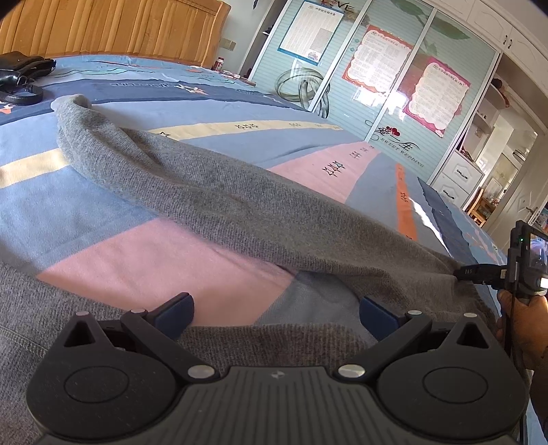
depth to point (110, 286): 14 centimetres
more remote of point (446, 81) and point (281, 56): point (281, 56)
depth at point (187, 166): 26 centimetres
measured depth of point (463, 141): 175 centimetres
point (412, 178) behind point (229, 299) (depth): 92 centimetres
